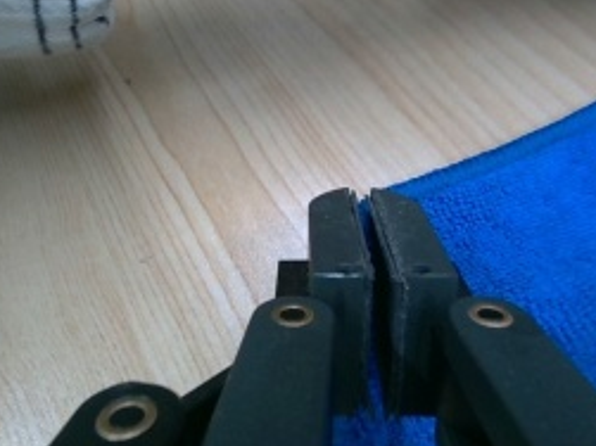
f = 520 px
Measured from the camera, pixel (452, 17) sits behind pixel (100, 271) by 4.1 centimetres.
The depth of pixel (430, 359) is 7.8 centimetres.
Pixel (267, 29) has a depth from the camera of 17.8 centimetres.
